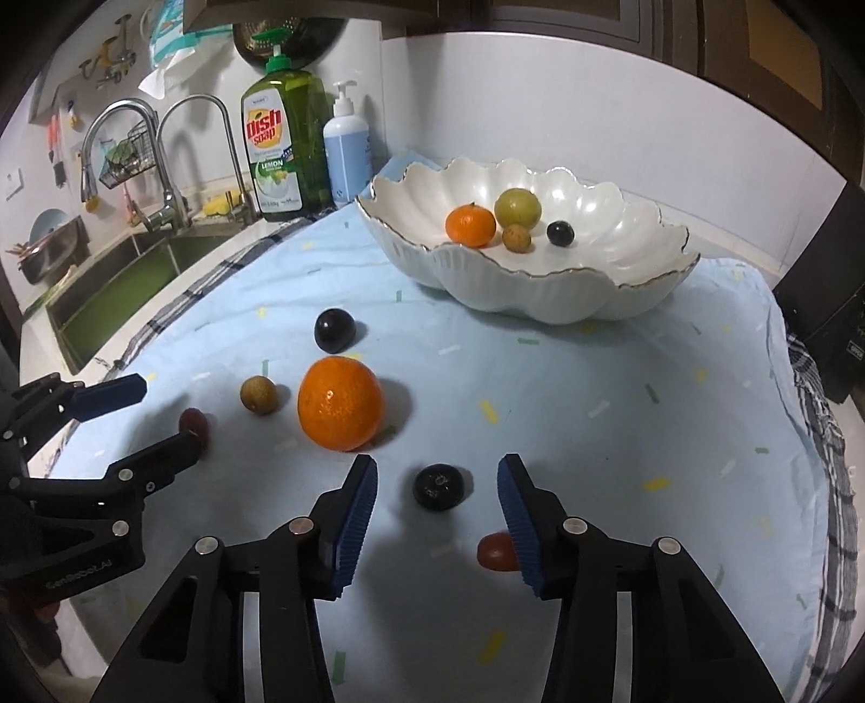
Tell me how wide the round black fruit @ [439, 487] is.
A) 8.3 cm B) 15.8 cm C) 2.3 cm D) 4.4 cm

C) 2.3 cm

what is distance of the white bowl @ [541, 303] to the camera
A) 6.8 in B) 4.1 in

A) 6.8 in

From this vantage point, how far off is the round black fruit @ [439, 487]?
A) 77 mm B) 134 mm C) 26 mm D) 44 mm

B) 134 mm

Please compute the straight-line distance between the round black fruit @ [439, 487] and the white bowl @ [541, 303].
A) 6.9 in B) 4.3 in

B) 4.3 in

